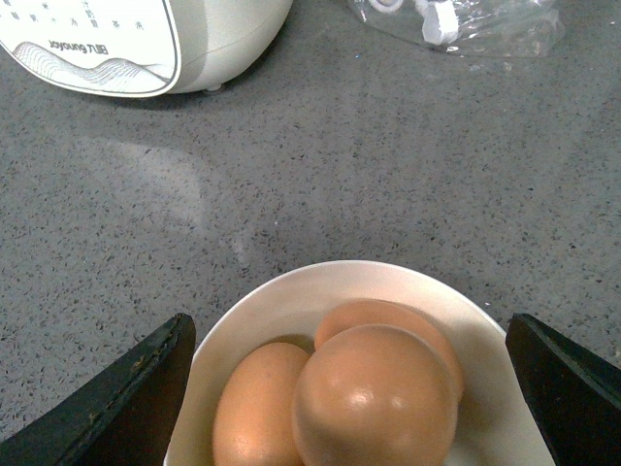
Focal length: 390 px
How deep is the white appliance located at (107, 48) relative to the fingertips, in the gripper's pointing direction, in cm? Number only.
19.0
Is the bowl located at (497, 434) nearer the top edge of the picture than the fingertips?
no
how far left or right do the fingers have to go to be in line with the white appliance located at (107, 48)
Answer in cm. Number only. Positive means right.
-13.7
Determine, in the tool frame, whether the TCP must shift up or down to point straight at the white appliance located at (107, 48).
up
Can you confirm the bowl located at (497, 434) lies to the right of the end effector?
yes
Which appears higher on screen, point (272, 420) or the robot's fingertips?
the robot's fingertips
